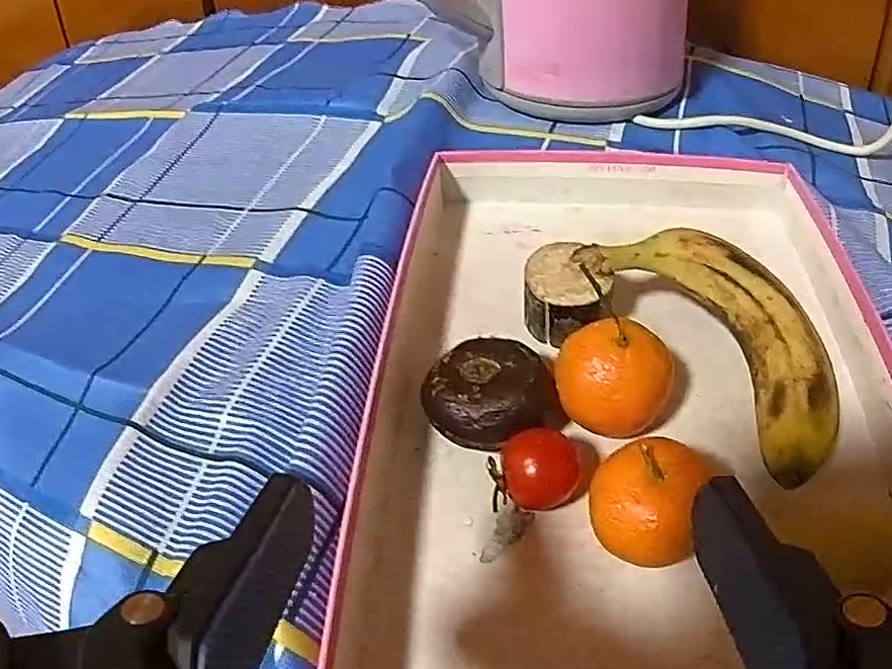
Which side of the banana is the dark round fruit at column 485, row 392 on, left or right?

Left

Which way should the wrist shift in the image, right or left, to go from hovering above the pink kettle to hovering above the banana?

Right

If you swept your eyes down from the top edge of the picture, which of the cherry tomato at column 542, row 469 or the pink kettle would you come to first?

The pink kettle

